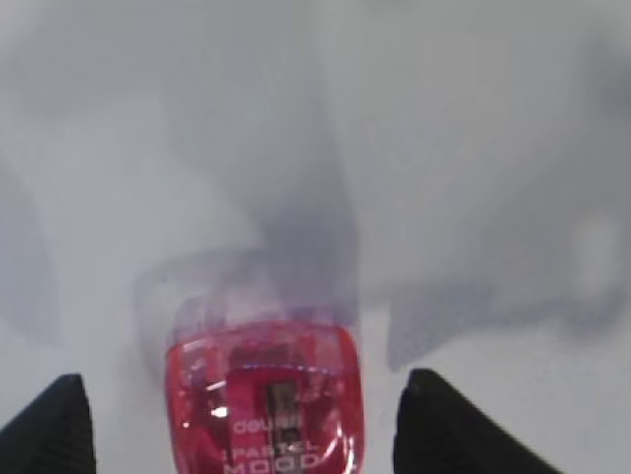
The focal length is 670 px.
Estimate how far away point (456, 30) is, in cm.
11.8
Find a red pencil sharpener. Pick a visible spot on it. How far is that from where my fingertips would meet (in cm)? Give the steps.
Where the fingertips would meet: at (241, 391), depth ≈ 12.1 cm
Red pencil sharpener: at (262, 393), depth ≈ 12.3 cm
Ahead = object depth - fingertip depth = 12.3 - 12.1 = 0.2 cm
Right of the fingertips ≈ 0.4 cm
Down from the fingertips ≈ 0.1 cm
Straight-line distance = √(ahead² + right² + down²) = √(0.2² + 0.4² + 0.1²) = 0.5 cm
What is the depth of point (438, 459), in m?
0.098
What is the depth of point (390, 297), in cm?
13.4
